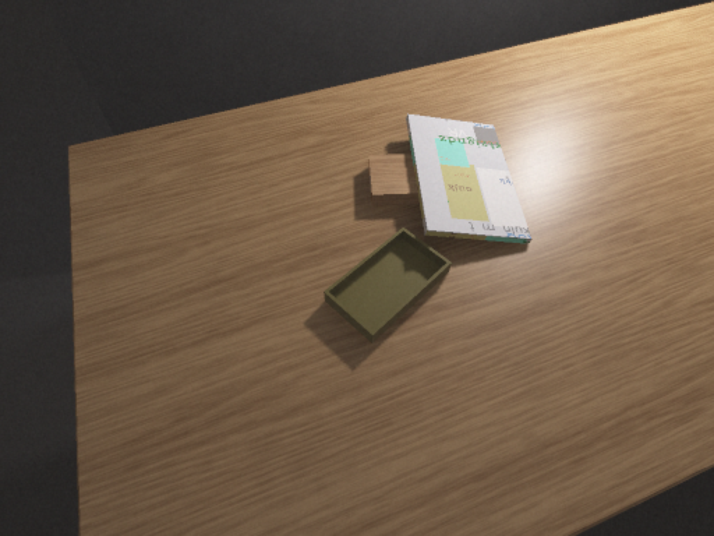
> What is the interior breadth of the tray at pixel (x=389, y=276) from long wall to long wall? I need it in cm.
Approximately 5.5 centimetres
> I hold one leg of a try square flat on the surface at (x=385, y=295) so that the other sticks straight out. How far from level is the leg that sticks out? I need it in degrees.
Approximately 90°
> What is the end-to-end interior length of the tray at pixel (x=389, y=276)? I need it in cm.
Approximately 10.1 centimetres
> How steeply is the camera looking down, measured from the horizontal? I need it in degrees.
Approximately 55°
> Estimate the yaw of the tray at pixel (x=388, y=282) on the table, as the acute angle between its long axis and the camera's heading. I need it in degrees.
Approximately 45°
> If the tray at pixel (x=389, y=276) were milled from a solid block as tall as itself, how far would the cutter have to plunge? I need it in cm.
Approximately 1.3 centimetres
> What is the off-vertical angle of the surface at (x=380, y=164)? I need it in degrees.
Approximately 90°
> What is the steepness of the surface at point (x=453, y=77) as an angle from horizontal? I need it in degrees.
Approximately 0°
